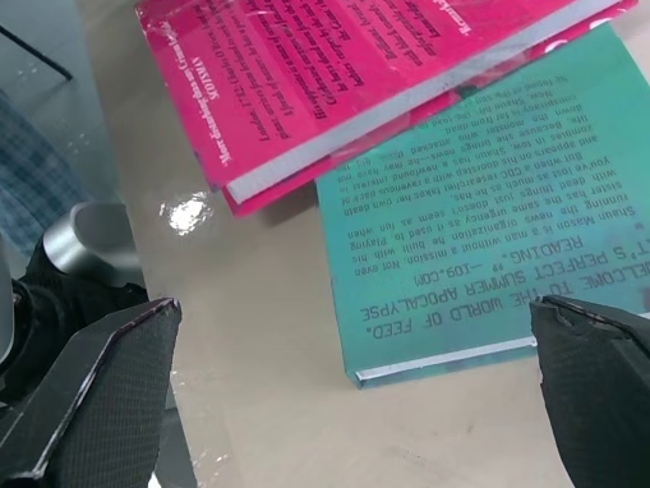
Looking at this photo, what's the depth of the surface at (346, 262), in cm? 22 centimeters
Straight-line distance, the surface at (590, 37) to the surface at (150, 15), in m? 0.23 meters
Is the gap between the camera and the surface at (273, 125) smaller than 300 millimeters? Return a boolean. True
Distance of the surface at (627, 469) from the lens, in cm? 7 centimeters
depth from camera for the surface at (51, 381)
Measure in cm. 7 centimeters
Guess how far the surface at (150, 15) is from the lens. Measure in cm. 28 centimeters
